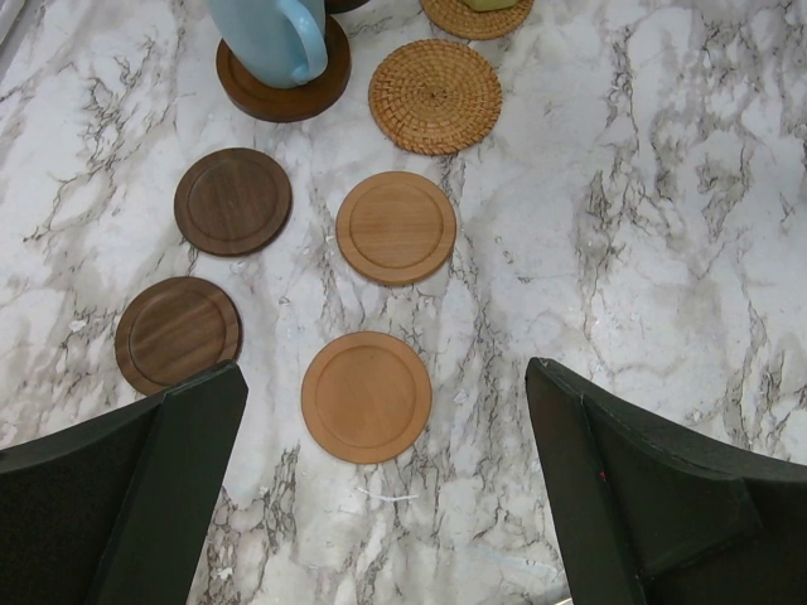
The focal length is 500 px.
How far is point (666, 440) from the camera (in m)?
0.084
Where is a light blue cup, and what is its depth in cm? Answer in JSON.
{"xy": [275, 37], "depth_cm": 32.8}
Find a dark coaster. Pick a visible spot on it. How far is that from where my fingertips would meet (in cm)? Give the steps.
Where the fingertips would meet: pixel (384, 370), depth ≈ 14.9 cm
Dark coaster: pixel (233, 194), depth ≈ 37.6 cm
Ahead = object depth - fingertip depth = 37.6 - 14.9 = 22.7 cm
Right of the fingertips ≈ -12.6 cm
Down from the fingertips ≈ -10.6 cm
Straight-line distance = √(ahead² + right² + down²) = √(22.7² + (-12.6)² + (-10.6)²) = 28.0 cm
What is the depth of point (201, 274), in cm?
36.7
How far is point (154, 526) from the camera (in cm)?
9.6
